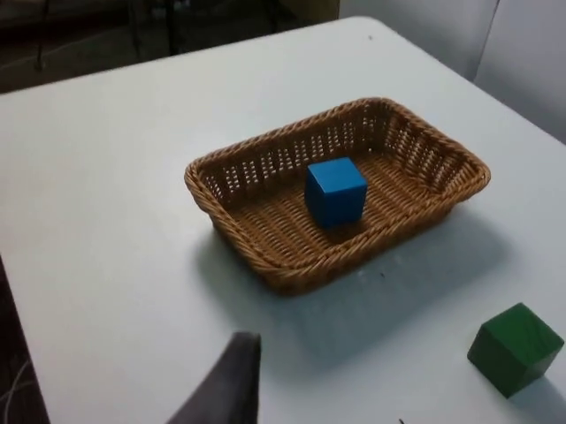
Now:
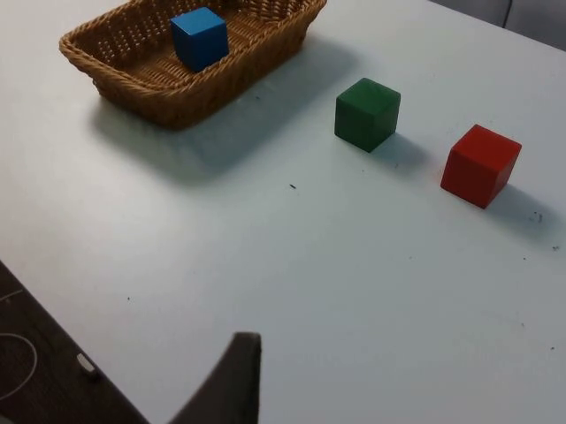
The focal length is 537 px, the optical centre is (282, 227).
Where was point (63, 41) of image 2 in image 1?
[190, 170]
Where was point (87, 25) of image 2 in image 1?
[219, 153]
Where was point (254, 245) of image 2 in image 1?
out of view
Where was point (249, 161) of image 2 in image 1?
[357, 364]
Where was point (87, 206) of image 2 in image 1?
[162, 377]
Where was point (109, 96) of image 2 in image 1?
[221, 233]
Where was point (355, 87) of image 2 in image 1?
[507, 314]
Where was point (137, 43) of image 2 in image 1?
[266, 176]
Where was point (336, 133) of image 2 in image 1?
[469, 357]
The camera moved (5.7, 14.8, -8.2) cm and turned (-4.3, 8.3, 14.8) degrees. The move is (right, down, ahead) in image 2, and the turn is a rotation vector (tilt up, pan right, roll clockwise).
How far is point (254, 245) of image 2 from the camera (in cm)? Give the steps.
Same point in image 1: out of view, so can't triangulate
Estimated depth ≈ 50.9 cm
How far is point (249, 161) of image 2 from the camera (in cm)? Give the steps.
Same point in image 1: (357, 364)
Lens distortion: small
Corrected for the turn = (357, 364) rotated by (4.3, -8.3, -14.8) degrees = (305, 308)
Parallax in y = 308 − 161 = 147 px
Pixels from centre = 308 − 227 = 81 px
Depth = (focal length × move down − pixels from centre × move ahead) ÷ parallax = (537 × 14.8 − 81 × (-8.2)) ÷ 147 = (7947.6 − (-664.2)) ÷ 147 = 8611.8 ÷ 147 = 58.6 cm
